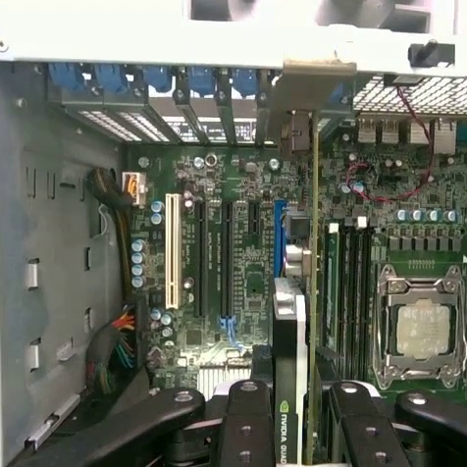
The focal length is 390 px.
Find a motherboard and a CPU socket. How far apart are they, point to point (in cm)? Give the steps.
Motherboard: pixel (419, 256), depth ≈ 31.1 cm
CPU socket: pixel (419, 343), depth ≈ 30.9 cm
Difference across the image ≈ 7.0 cm
Depth difference = 31.1 - 30.9 = 0.2 cm
Total distance = sqrt(difference across the image^2 + depth difference^2) = sqrt(7.0^2 + 0.2^2) = 7.0 cm
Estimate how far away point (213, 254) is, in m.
0.30
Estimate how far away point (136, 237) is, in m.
0.30
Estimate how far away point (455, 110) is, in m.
0.26
